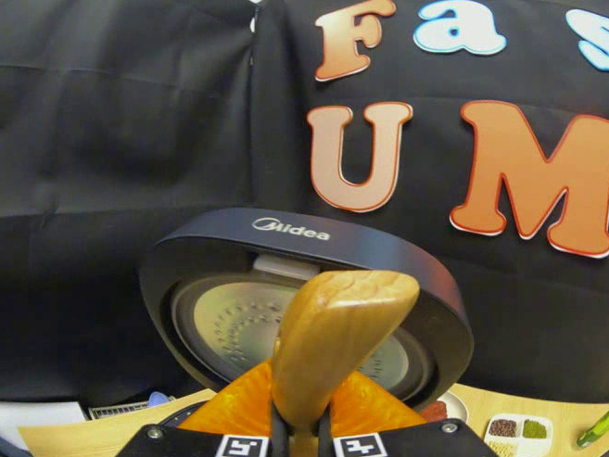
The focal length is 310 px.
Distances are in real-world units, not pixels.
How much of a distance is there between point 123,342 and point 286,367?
0.87m

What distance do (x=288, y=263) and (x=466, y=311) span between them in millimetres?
616

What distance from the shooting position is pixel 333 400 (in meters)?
0.10

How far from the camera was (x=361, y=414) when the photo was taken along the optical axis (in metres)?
0.09

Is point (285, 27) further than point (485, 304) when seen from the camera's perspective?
Yes

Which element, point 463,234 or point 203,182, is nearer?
point 463,234

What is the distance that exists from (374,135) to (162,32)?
0.73 meters

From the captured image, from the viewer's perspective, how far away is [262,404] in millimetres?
93

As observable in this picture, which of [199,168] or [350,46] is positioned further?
[199,168]

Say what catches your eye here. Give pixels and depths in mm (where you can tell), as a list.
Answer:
- cooker lid [222,272]: 142 mm
- spoon [342,337]: 73 mm
- wooden table [92,447]

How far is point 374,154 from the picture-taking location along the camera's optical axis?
27.17 inches

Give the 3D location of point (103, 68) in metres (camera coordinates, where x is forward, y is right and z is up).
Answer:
(0.548, -0.543, 0.491)

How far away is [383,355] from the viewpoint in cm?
17.2

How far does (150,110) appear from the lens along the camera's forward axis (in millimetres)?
708

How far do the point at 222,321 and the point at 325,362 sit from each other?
0.14 m

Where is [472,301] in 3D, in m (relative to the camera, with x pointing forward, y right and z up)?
(0.567, 0.373, -0.186)

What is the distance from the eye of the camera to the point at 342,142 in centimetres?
74.6

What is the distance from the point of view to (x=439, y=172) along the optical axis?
1.955 feet
